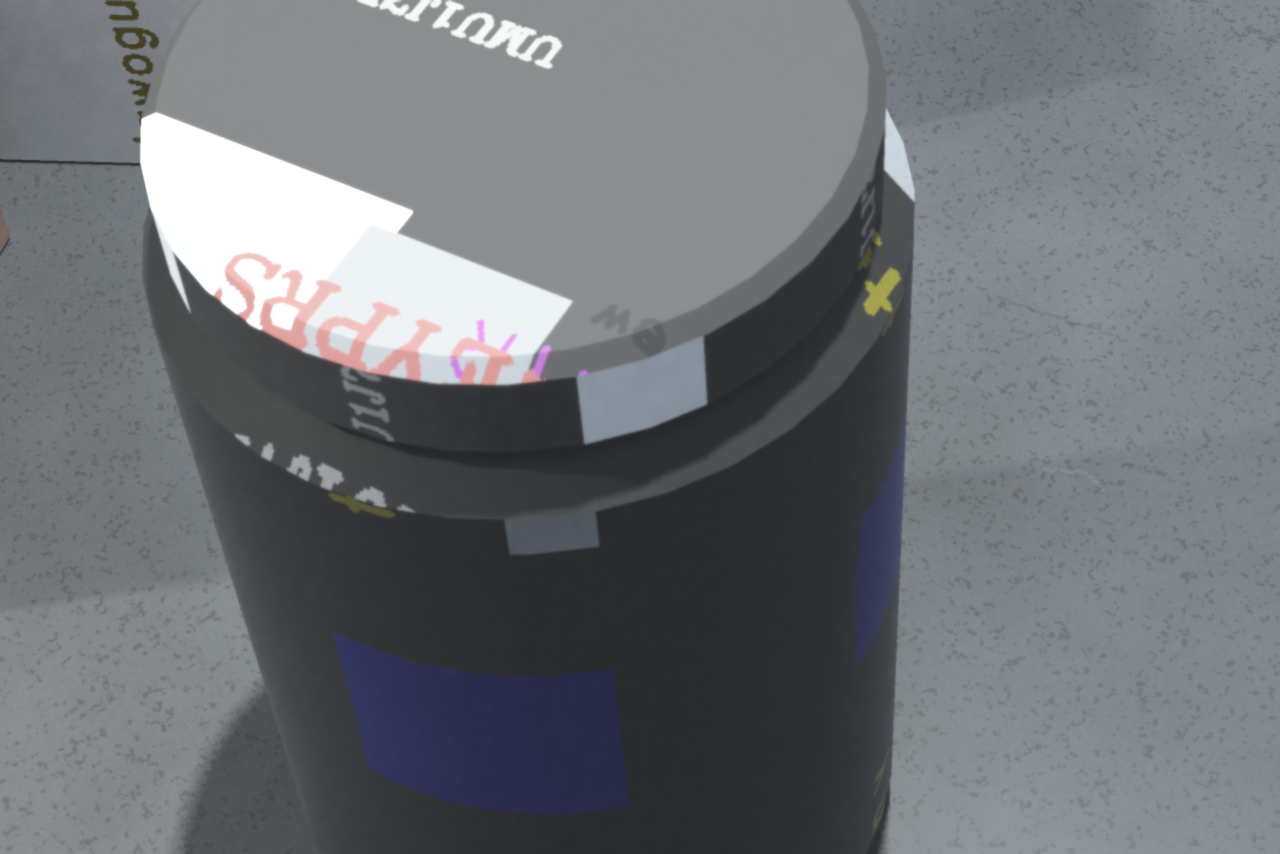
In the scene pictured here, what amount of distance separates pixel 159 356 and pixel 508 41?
0.181 metres

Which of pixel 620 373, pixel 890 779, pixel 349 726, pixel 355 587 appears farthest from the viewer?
pixel 890 779

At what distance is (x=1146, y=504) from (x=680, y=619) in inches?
5.94

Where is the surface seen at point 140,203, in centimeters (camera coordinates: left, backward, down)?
(9.2, -47.3, -4.1)

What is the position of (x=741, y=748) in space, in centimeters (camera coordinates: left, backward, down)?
(-1.3, -31.6, 4.0)

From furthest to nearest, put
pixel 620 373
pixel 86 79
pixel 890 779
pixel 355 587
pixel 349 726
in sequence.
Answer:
pixel 86 79 → pixel 890 779 → pixel 349 726 → pixel 355 587 → pixel 620 373

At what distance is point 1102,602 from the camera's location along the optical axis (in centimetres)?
40.6

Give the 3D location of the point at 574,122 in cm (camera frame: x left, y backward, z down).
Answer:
(0.7, -27.7, -3.3)

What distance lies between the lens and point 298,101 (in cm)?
28.1

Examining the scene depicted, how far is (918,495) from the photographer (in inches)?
16.60

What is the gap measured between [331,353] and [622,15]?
55 millimetres

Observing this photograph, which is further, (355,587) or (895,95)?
(895,95)

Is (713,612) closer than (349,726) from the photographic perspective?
Yes

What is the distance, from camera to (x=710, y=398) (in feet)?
0.879

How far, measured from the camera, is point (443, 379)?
0.258 meters

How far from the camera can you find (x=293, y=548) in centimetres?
28.8

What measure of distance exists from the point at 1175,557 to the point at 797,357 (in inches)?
6.09

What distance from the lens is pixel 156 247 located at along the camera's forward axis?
0.294 meters

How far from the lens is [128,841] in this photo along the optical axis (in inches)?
15.32

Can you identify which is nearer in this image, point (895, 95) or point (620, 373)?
point (620, 373)

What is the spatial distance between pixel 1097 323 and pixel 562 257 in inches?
7.79

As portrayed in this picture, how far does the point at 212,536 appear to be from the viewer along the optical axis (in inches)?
16.70
